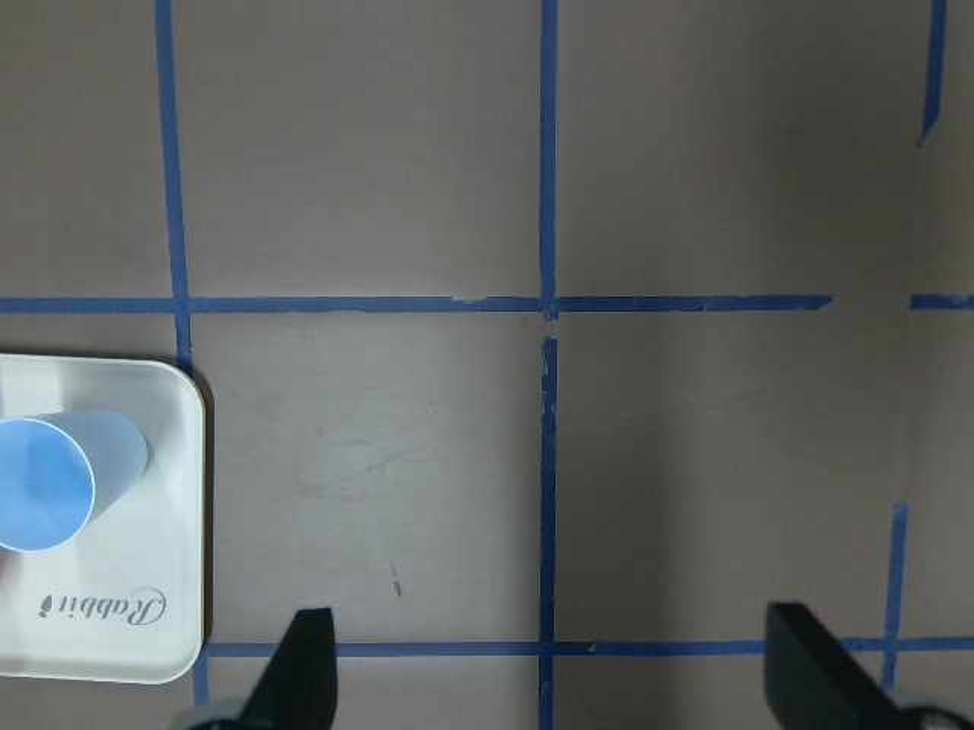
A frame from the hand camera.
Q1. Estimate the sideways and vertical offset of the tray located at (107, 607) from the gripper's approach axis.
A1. left 11.0 inches, down 5.6 inches

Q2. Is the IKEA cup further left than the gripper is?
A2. yes

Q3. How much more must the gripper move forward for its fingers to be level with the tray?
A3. approx. 12.1 inches

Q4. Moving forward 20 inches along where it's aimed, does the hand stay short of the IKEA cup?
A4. no

